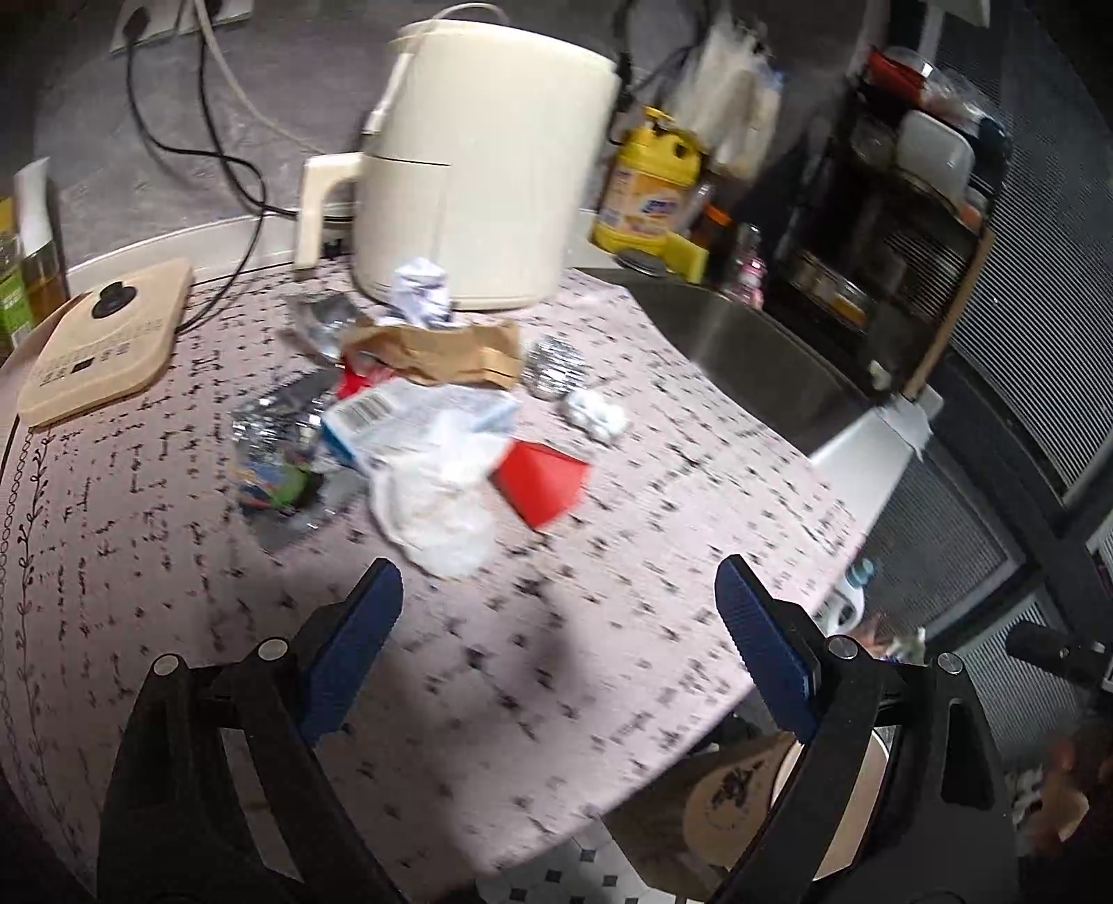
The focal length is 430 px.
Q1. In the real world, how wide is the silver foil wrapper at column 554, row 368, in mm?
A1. Around 47 millimetres across.

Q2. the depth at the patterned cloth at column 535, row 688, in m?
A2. It's 0.160 metres away.

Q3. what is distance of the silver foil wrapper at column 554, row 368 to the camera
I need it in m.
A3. About 0.283 metres from the camera.

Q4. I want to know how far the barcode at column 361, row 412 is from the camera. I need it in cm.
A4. 21.7 centimetres, roughly.

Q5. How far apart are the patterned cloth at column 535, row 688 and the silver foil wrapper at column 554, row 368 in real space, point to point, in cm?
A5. About 19.7 centimetres, straight-line.

